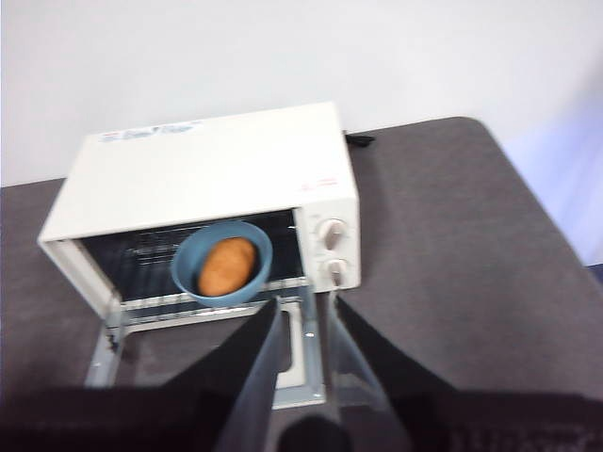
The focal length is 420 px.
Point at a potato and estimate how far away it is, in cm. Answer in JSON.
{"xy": [227, 268], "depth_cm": 51.4}
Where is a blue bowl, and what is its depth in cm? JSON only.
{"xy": [187, 263], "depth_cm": 54.7}
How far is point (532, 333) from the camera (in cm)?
56.1
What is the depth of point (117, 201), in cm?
50.4
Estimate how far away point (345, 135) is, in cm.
88.9
